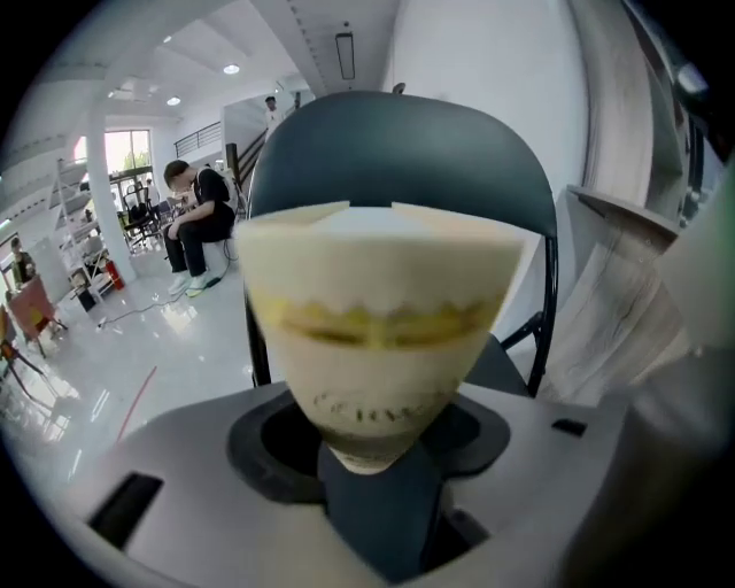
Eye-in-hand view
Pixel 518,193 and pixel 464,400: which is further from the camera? The more distant is pixel 518,193.
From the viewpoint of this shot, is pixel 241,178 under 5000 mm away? Yes
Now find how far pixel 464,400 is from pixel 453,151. They're about 251 mm apart.
